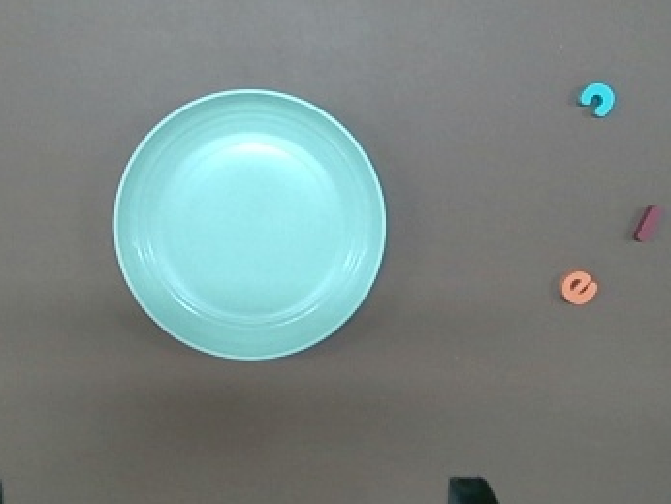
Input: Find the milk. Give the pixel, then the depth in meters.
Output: milk not found
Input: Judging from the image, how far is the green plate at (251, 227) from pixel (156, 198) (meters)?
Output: around 0.073 m
